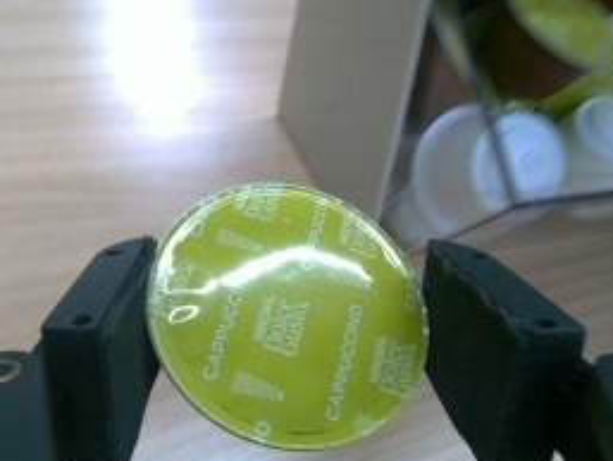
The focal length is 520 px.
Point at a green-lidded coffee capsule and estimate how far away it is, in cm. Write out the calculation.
Location: (287, 314)
Endpoints: (149, 316), (423, 316)
Size in the image = 423 - 149 = 274 px
True size ≈ 5.1 cm
Depth = focal length × true size / size in the image = 520 × 5.1 / 274 = 9.7 cm
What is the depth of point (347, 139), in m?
0.24
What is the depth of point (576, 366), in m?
0.07
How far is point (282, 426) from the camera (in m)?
0.09
